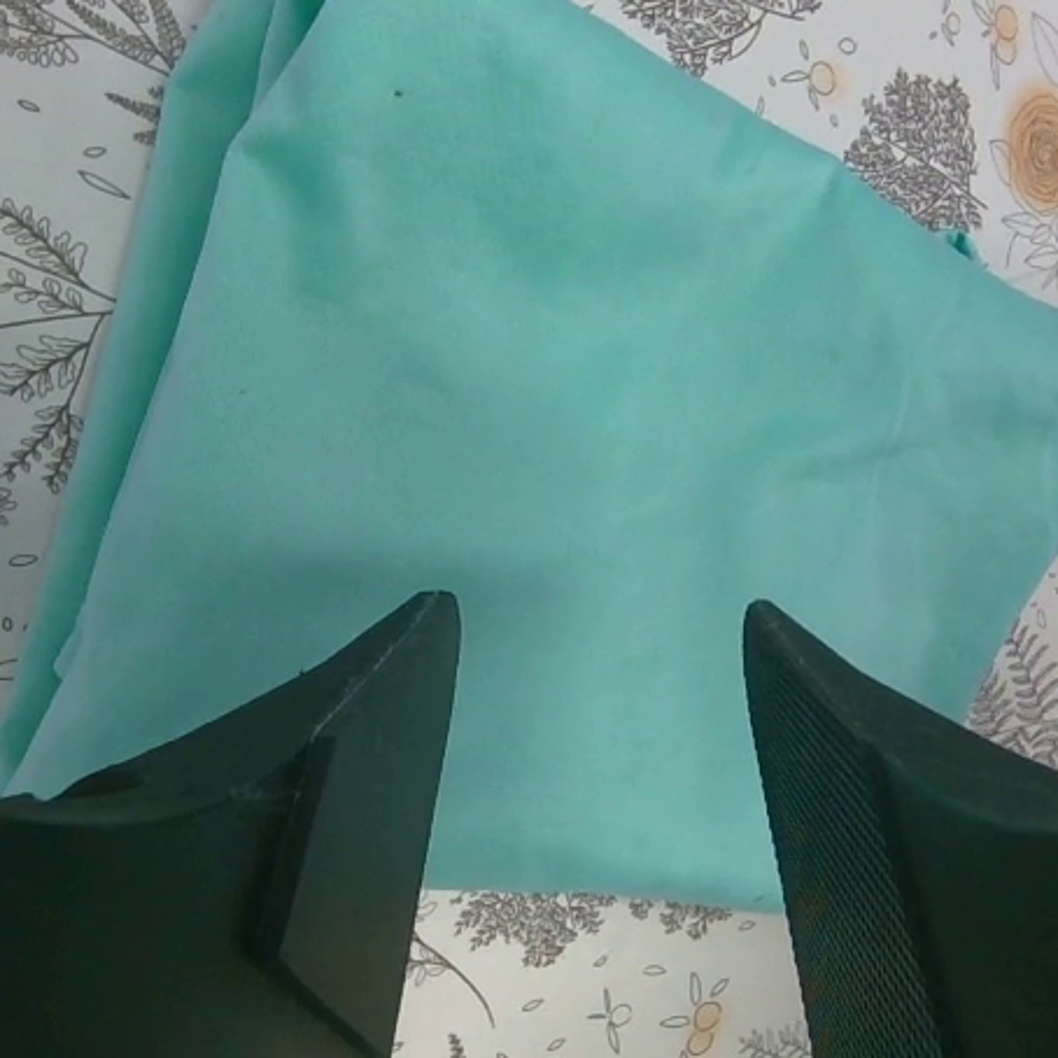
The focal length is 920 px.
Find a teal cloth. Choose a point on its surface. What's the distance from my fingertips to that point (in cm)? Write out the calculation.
Where the fingertips would meet: pixel (593, 618), depth ≈ 14.9 cm
Teal cloth: pixel (497, 322), depth ≈ 18.6 cm
Forward = object depth − fingertip depth = 18.6 − 14.9 = 3.7 cm
Right of the fingertips ≈ -2.0 cm
Down from the fingertips ≈ -5.5 cm
Distance = √(forward² + right² + down²) = √(3.7² + (-2.0)² + (-5.5)²) = 6.9 cm
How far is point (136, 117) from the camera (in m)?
0.177
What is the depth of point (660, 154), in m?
0.190
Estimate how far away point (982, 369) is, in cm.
23.5
